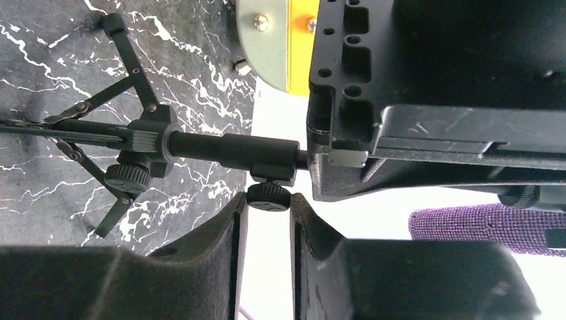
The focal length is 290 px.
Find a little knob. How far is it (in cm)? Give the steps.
Position in the image: (268, 197)
Edges: (267, 211), (270, 182)
Apparent size = sqrt((270 - 267)**2 + (211 - 182)**2) = 29 px
True size ~ 1.5 cm
Distance = focal length * true size / apparent size = 290 * 1.5 / 29 = 15.0 cm
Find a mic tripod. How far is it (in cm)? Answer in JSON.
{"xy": [200, 148], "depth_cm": 14.7}
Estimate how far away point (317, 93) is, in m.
0.079
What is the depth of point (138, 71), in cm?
17.8
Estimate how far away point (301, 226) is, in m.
0.095
